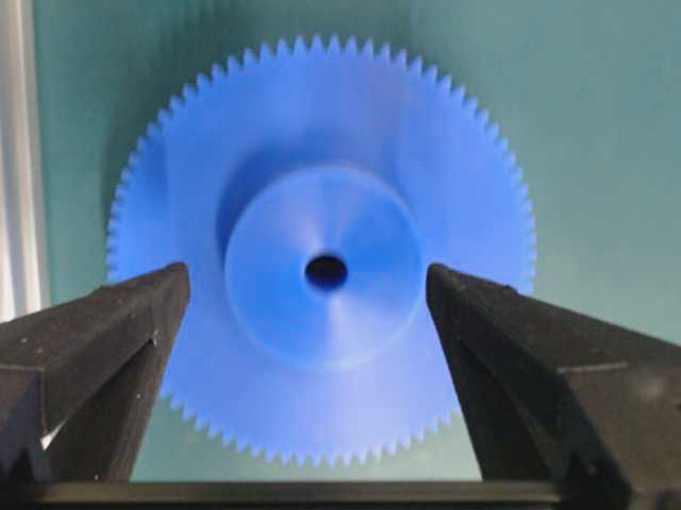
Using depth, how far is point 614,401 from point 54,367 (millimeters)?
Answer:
78 millimeters.
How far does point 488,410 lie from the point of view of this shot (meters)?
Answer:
0.134 meters.
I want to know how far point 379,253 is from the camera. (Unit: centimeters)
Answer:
19.2 centimeters.
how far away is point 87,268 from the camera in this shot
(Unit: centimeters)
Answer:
20.7 centimeters.
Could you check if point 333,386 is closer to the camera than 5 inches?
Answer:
Nope.
